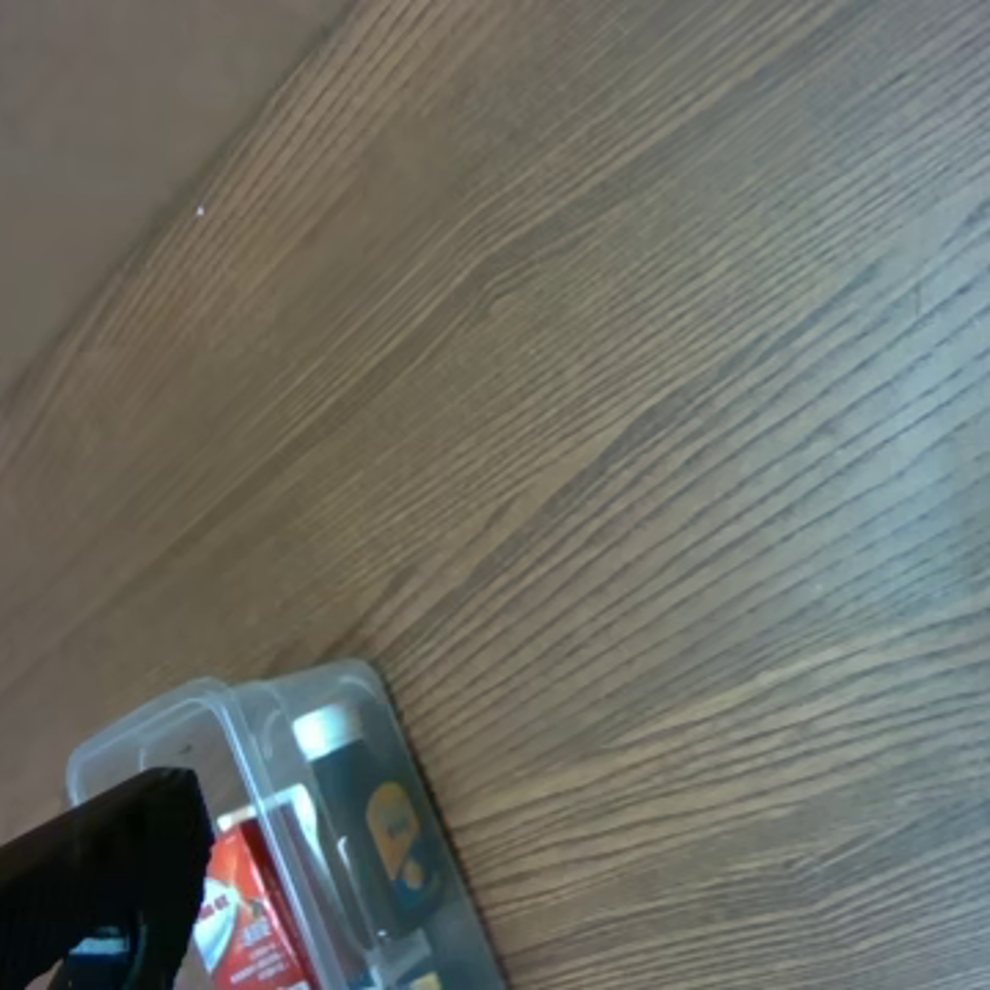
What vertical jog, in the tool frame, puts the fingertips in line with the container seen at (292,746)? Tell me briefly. Go 19.8 cm down.
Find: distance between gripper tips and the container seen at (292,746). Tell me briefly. Around 34.5 cm, I'd say.
